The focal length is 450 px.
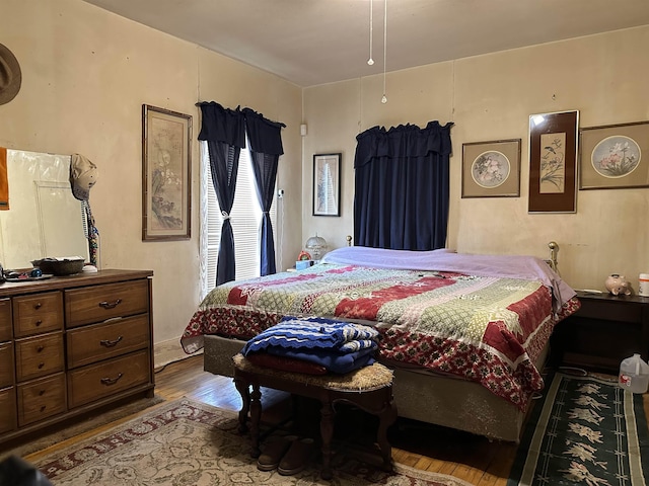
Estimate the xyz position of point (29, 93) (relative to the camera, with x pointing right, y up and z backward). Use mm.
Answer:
(-1878, 954, -2893)

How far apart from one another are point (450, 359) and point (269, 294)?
1189 millimetres

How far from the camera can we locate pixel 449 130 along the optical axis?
14.4ft

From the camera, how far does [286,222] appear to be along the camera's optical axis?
5191mm

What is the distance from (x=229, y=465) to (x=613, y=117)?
383 centimetres

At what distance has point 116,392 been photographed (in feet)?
9.13

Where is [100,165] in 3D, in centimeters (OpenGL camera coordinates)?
(-163, 57, -331)

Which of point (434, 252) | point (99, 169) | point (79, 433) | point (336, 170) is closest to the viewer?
point (79, 433)

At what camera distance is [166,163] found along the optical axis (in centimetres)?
379

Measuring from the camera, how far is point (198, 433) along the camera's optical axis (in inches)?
98.7

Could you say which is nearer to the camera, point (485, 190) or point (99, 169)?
point (99, 169)

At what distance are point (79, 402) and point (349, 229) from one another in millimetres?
3196

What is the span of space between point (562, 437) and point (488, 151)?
8.59ft

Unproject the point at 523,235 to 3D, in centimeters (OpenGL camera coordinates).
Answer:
(180, 7, -410)

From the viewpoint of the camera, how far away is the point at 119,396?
2791 mm

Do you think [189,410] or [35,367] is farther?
[189,410]

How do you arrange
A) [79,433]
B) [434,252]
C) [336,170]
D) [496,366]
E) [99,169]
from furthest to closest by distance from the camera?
[336,170], [434,252], [99,169], [79,433], [496,366]

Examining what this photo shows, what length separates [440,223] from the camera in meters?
4.43

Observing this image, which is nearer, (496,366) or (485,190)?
(496,366)

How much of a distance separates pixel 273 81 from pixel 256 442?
3.78 meters

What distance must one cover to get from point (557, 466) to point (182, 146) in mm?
3485

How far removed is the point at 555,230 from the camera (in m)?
3.96

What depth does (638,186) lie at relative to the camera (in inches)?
143
